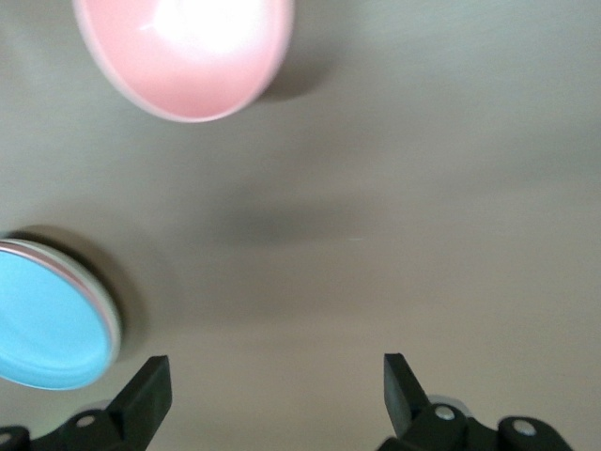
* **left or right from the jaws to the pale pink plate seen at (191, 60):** left
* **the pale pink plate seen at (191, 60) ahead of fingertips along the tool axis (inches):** 5
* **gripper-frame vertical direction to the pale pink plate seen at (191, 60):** up
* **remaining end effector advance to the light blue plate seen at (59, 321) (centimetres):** 25
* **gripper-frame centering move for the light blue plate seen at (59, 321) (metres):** left 0.27, down 0.08
